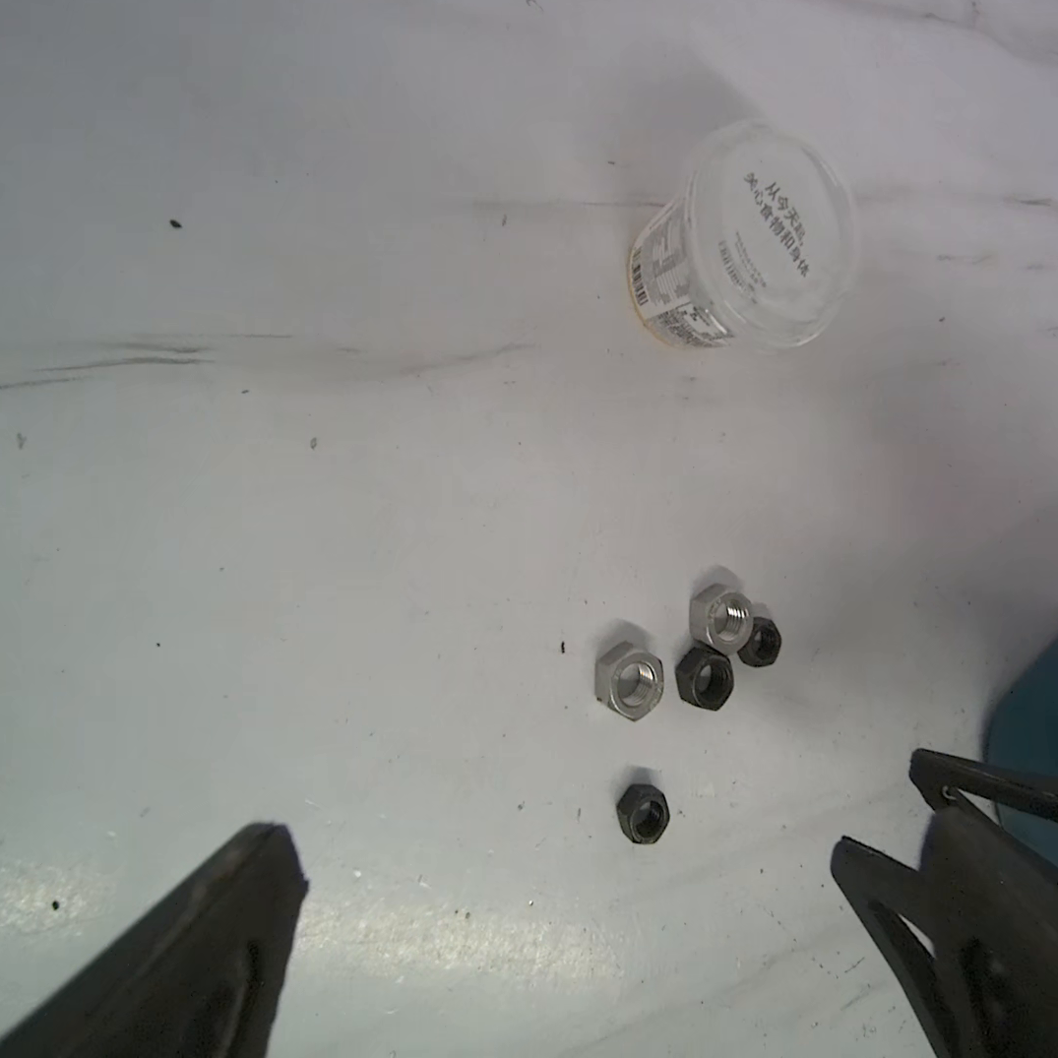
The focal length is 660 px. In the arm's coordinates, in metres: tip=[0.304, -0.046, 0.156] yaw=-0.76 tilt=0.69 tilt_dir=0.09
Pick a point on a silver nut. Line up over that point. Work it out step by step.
Silver nut: at (626, 666)
Spot straight below the gripper: (383, 646)
Offset right in the image: about 0.092 m
Offset up in the image: about -0.016 m
Image right, in the arm's axes = (cos(yaw), sin(yaw)) = (cos(-0.76), sin(-0.76)) = (0.725, -0.689)
Image up, in the arm's axes = (-sin(yaw), cos(yaw)) = (0.689, 0.725)
Move = offset right * image right + offset up * image up = 0.092 * (0.725, -0.689) + (-0.016) * (0.689, 0.725) = (0.056, -0.075) m
New position = tip + move = (0.304, -0.046) + (0.056, -0.075) = (0.360, -0.121) m
Length of the move = sqrt(0.056^2 + (-0.075)^2) = 0.094 m
Already lined up (within 0.02 m)? 0.094 >= 0.02, so no
